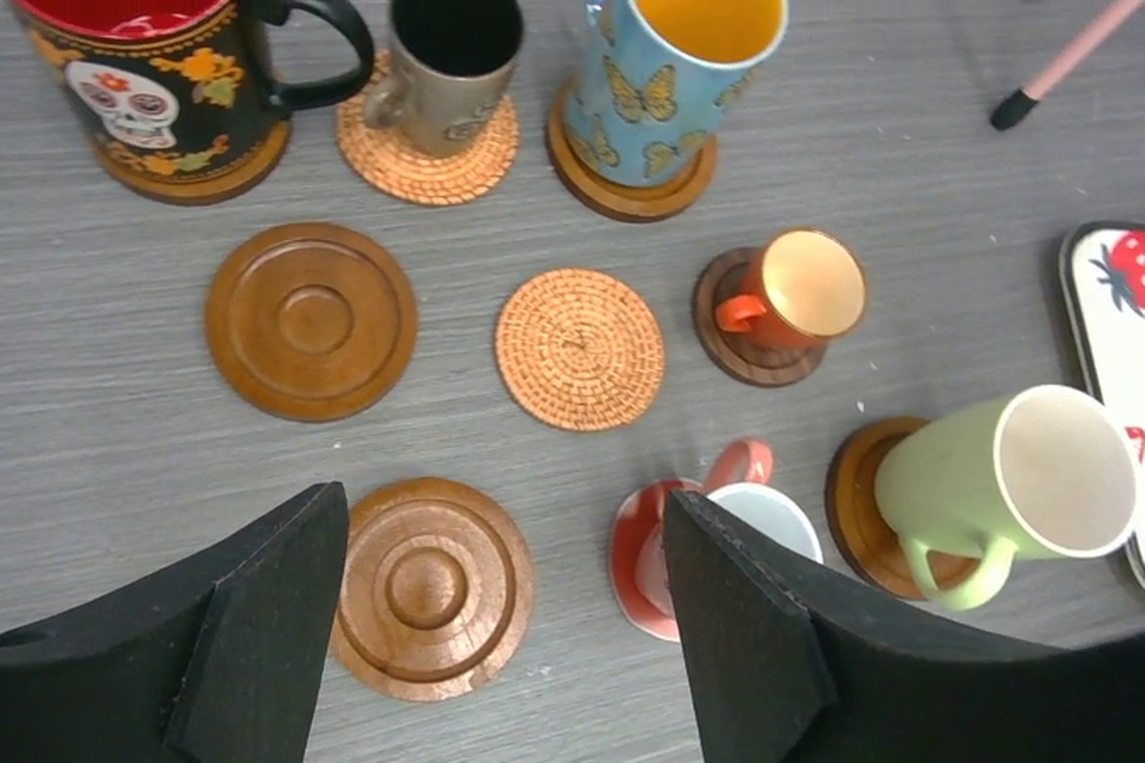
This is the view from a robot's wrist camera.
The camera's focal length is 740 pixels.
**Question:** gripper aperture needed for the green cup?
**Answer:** About 7.6cm

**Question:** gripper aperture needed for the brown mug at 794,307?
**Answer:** About 6.2cm

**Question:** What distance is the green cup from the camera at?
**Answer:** About 33.8cm

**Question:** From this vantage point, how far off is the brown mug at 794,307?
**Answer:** About 38.7cm

